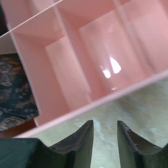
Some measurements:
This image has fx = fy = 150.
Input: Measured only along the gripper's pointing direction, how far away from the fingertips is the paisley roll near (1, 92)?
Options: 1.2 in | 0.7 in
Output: 0.7 in
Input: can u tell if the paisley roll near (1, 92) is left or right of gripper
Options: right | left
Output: left
